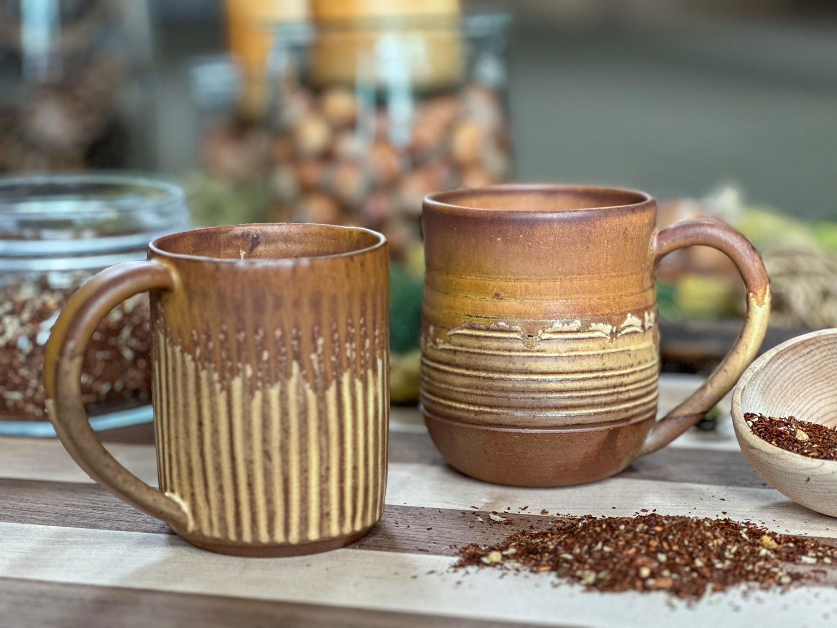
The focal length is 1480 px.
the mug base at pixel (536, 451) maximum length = 0.080 meters
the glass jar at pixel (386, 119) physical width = 0.144 meters
